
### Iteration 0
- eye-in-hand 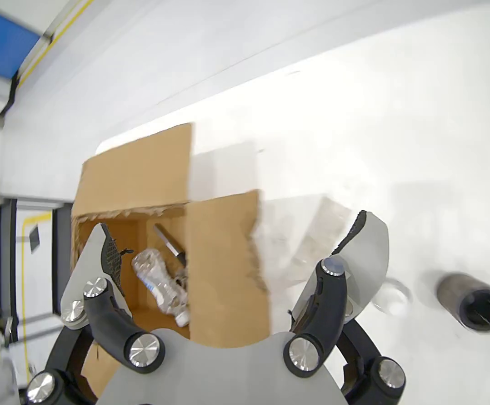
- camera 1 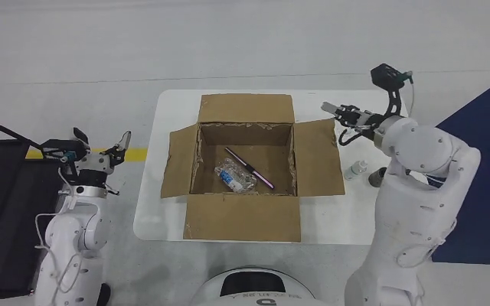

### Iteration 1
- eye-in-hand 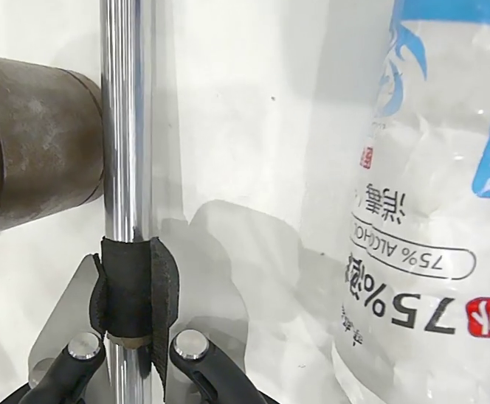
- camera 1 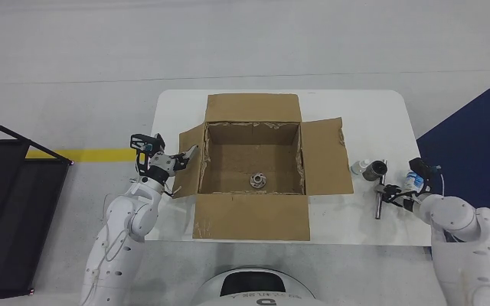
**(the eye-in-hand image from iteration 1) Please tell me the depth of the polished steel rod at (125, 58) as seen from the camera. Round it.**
0.1m.

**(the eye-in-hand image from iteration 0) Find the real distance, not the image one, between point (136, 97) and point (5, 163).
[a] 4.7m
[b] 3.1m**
b

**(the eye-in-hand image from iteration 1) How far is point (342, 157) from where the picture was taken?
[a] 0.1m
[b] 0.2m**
a

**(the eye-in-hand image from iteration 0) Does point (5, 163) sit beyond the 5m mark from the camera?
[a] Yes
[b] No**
b

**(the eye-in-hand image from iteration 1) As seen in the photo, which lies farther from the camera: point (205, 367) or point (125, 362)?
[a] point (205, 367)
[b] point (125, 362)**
b

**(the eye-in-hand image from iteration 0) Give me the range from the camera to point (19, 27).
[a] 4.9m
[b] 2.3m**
b

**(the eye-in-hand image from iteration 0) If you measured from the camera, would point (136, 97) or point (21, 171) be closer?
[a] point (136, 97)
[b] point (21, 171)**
a

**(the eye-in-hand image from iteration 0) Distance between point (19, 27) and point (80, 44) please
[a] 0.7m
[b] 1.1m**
b

